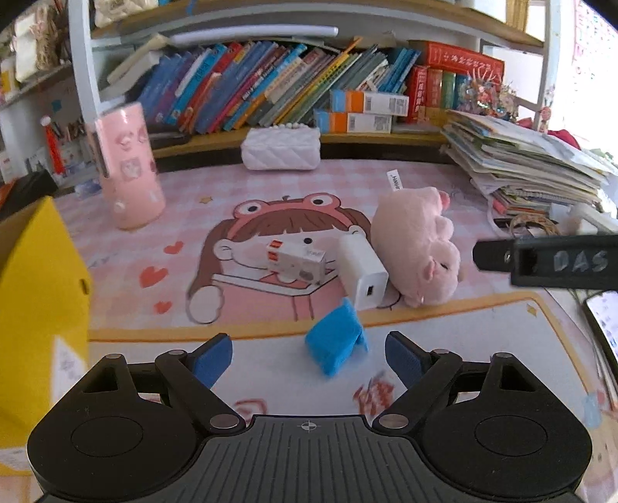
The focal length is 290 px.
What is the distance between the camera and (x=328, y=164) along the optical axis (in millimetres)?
472

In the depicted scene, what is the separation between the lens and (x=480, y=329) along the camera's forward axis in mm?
219

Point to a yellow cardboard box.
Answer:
[35,302]

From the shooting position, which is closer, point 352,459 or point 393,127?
point 352,459

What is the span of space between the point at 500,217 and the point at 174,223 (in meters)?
0.456

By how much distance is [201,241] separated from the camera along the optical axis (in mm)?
315

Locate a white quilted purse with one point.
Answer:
[282, 149]

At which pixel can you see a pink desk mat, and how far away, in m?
[270,182], 0.422 m

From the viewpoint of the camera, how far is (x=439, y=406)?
70 mm

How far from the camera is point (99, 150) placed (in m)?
0.256

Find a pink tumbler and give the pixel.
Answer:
(129, 170)

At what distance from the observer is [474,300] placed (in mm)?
245

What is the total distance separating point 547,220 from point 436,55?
16.16 inches

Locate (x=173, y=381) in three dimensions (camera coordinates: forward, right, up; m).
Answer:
(0.075, -0.041, -0.034)

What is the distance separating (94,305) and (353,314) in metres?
0.261

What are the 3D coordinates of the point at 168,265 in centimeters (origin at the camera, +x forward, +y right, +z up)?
(28.6, -15.4, 0.3)

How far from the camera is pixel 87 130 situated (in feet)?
0.808

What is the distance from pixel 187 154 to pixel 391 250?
1.487 feet

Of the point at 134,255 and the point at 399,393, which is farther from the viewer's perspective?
the point at 134,255

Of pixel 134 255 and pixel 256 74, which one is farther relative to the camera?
pixel 256 74

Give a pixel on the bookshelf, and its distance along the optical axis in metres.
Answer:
(270, 89), 0.482 metres

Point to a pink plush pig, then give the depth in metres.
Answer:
(417, 244), 0.217 metres

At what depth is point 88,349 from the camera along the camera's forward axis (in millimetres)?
200
